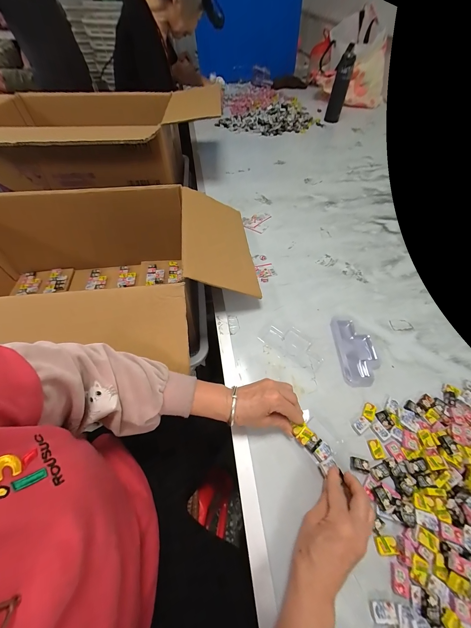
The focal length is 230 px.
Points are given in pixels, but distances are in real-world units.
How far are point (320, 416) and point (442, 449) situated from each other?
0.179 meters

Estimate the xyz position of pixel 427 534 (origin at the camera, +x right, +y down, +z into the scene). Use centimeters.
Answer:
(24.7, 28.4, 30.1)

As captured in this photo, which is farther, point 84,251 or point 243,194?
point 243,194

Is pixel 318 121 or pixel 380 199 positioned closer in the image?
pixel 380 199

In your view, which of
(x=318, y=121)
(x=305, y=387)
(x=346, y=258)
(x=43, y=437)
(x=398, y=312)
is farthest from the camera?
(x=318, y=121)

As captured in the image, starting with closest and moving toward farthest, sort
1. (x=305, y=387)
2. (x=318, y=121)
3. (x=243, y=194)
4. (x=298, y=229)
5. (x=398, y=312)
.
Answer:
1. (x=305, y=387)
2. (x=398, y=312)
3. (x=298, y=229)
4. (x=243, y=194)
5. (x=318, y=121)

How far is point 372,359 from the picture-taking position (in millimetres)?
447

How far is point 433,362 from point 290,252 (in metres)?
0.388

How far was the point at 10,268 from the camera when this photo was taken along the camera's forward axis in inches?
27.24

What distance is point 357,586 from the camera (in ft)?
0.944

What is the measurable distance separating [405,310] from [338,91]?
1166 millimetres

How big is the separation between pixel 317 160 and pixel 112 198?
783 millimetres

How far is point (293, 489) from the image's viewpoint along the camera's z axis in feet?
1.129

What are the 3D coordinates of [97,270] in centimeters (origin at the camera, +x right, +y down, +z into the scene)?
(-44.5, -14.1, 75.2)

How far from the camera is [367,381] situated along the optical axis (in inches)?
16.76

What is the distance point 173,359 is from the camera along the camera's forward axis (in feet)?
1.261

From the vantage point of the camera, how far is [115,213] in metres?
0.616

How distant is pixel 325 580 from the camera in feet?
0.822

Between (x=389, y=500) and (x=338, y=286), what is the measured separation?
40.1cm

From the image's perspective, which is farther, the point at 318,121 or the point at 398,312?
the point at 318,121

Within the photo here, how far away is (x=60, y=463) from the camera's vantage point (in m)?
0.200

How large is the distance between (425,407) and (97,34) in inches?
115.01

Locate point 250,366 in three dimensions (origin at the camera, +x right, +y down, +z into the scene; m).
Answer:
(0.028, 0.100, 0.446)
